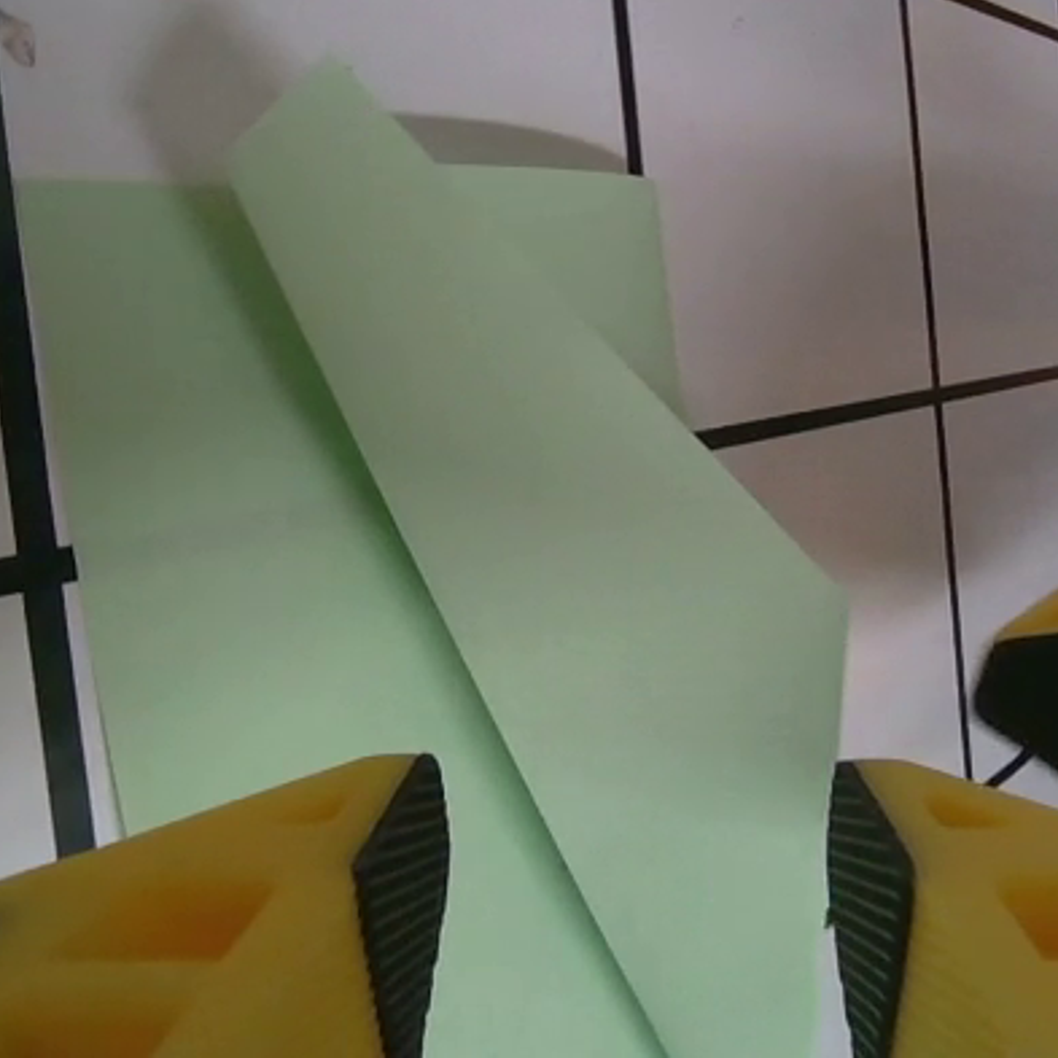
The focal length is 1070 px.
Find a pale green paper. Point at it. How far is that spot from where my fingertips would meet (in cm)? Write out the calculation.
Where the fingertips would meet: at (638, 805), depth ≈ 9.4 cm
Pale green paper: at (270, 647), depth ≈ 13.0 cm
Ahead = object depth - fingertip depth = 13.0 - 9.4 = 3.6 cm
Right of the fingertips ≈ -4.4 cm
Down from the fingertips ≈ -0.6 cm
Total distance = √(ahead² + right² + down²) = √(3.6² + (-4.4)² + (-0.6)²) = 5.7 cm
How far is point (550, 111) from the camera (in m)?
0.167
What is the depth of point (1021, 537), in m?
0.287
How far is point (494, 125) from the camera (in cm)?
15.8
